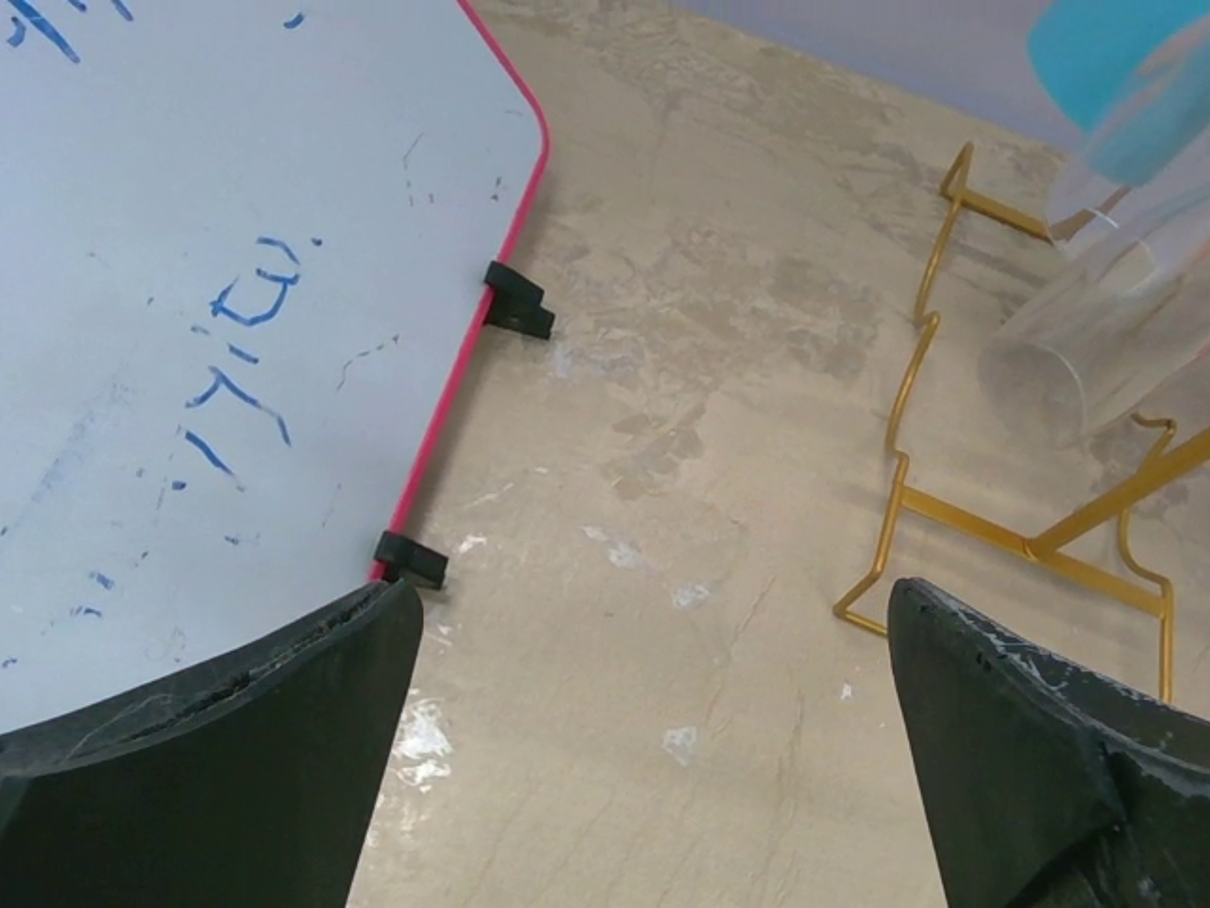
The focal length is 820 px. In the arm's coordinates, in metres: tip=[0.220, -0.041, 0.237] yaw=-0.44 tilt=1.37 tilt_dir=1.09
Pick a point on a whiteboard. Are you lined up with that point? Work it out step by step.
Whiteboard: pixel (205, 188)
Where the gripper would land if it went straight down: (559, 792)
Gap right in the picture ≈ -0.151 m
Gap up in the picture ≈ 0.175 m
Picture right, in the arm's axes = (cos(yaw), sin(yaw)) = (cos(-0.44), sin(-0.44)) = (0.905, -0.426)
Picture up, in the arm's axes = (-sin(yaw), cos(yaw)) = (0.426, 0.905)
Move = gap right × picture right + gap up × picture up = -0.151 × (0.905, -0.426) + 0.175 × (0.426, 0.905) = (-0.062, 0.223) m
Goal = tip + move = (0.220, -0.041) + (-0.062, 0.223) = (0.158, 0.182) m
Distance to move = √((-0.062)² + 0.223²) = 0.231 m
Lined up (within 0.02 m)? 0.231 ≥ 0.02, so no
